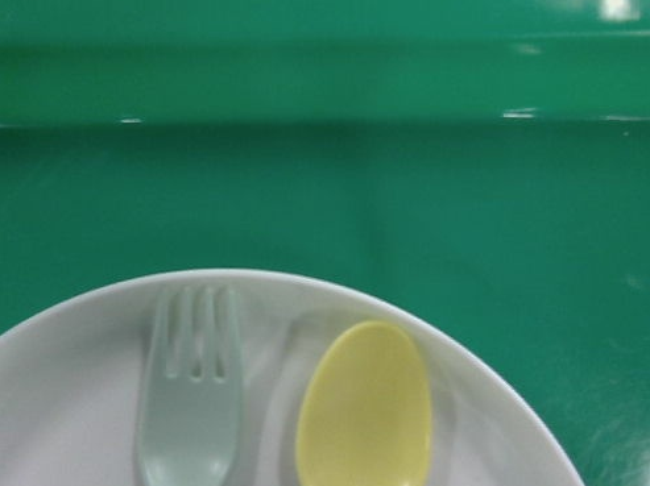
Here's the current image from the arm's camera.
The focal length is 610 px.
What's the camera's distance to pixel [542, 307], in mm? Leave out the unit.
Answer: 165
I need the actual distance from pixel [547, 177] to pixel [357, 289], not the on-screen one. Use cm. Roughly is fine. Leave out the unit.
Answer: 6
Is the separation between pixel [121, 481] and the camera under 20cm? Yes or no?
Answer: Yes
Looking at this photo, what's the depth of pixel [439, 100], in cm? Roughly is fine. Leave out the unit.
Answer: 16
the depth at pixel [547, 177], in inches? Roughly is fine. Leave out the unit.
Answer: 7
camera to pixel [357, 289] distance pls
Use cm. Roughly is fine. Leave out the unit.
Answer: 17
